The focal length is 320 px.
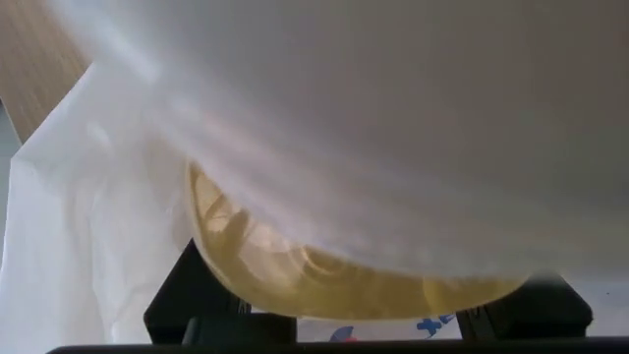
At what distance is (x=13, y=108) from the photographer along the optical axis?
25.6 centimetres

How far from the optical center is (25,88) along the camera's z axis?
0.866ft

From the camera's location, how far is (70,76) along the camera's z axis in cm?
25.8

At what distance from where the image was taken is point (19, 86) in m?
0.27
